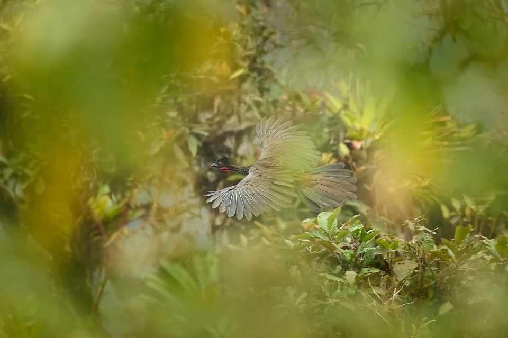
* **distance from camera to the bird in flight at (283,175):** 341cm
